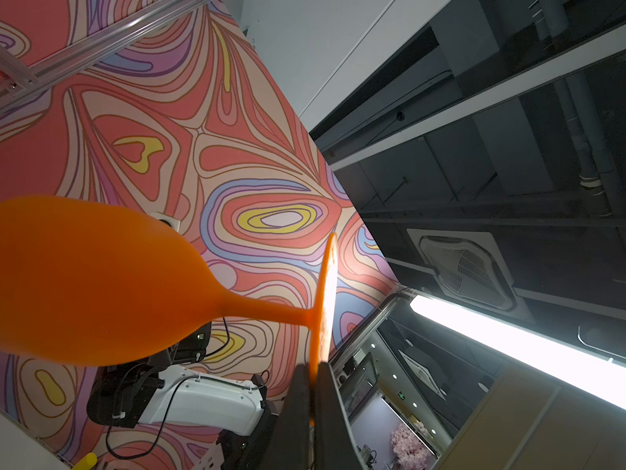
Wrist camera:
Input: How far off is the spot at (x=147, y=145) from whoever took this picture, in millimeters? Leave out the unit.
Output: 648
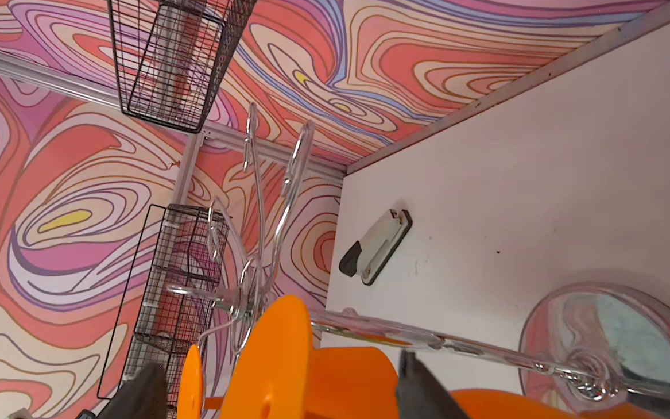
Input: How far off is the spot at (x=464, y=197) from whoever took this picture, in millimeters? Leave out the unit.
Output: 577
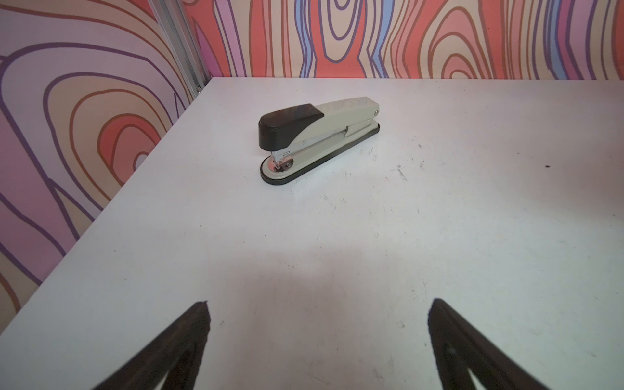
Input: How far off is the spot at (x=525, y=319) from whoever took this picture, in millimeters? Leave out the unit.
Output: 148
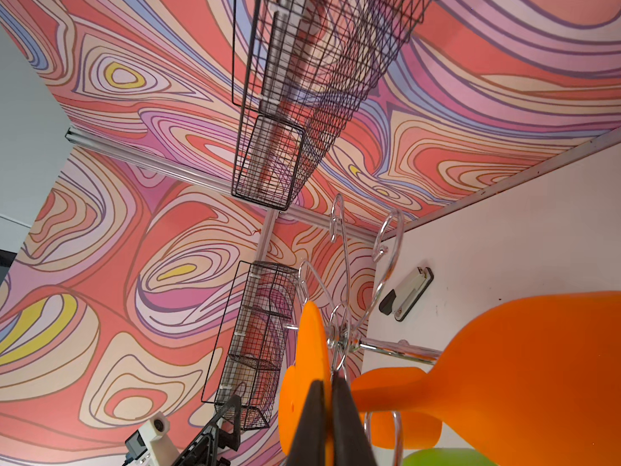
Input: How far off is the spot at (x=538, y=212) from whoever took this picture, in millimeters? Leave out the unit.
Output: 434
